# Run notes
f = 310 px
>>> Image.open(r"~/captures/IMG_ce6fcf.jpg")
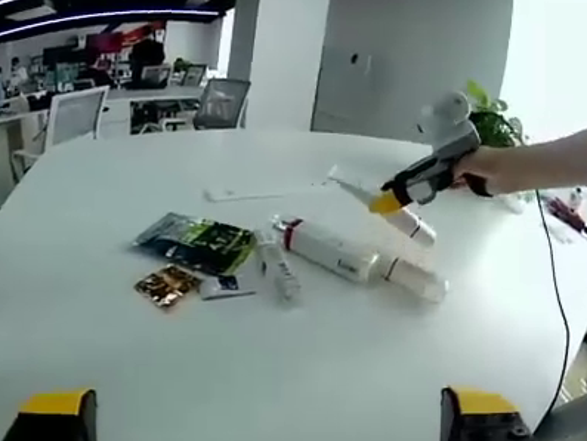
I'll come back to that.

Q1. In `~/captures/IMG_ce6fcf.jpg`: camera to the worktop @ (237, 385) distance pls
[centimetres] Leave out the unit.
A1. 23.9

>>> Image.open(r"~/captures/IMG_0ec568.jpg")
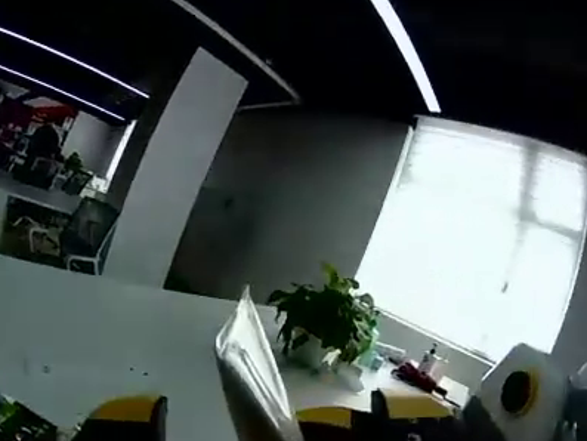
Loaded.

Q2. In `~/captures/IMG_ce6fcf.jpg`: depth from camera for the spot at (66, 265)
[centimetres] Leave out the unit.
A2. 33.0

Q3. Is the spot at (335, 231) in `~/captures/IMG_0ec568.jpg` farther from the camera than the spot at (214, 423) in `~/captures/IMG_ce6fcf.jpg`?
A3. Yes.

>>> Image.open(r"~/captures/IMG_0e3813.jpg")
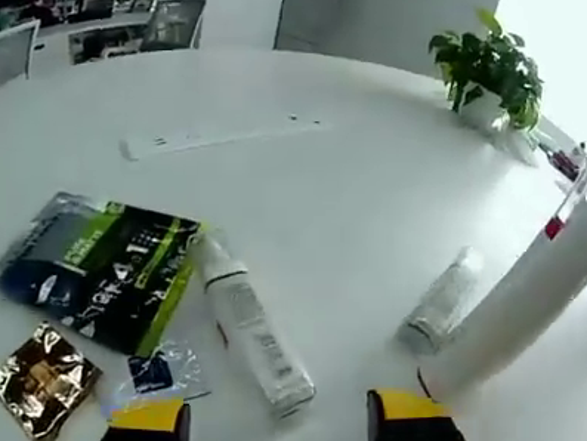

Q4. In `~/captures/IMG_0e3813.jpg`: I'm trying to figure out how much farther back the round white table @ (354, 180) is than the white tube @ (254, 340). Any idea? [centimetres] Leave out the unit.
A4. 19.5

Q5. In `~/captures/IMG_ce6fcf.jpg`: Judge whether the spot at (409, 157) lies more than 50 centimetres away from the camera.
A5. Yes.

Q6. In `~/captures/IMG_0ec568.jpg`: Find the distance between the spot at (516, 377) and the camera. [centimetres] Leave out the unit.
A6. 11.6

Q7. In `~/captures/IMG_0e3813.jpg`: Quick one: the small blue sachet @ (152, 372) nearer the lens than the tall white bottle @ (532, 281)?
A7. No.

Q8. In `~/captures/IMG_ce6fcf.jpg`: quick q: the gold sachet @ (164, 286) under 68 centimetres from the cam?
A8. Yes.

